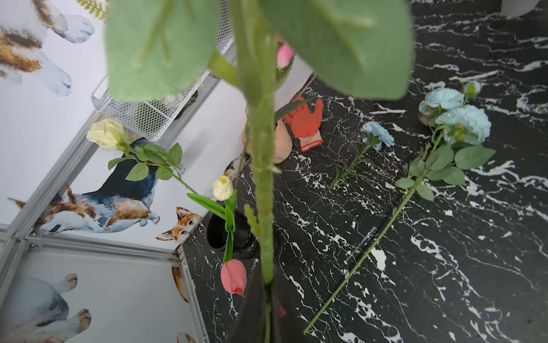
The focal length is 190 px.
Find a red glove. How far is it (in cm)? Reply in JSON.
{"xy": [305, 122], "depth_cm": 60.6}
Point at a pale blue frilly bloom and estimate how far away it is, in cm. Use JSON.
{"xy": [469, 116], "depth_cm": 33.8}
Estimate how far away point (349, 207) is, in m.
0.453
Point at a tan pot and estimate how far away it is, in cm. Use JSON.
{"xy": [282, 139], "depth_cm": 55.6}
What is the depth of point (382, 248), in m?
0.388
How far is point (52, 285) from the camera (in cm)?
45.1
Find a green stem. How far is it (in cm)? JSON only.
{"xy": [411, 189], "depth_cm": 37.3}
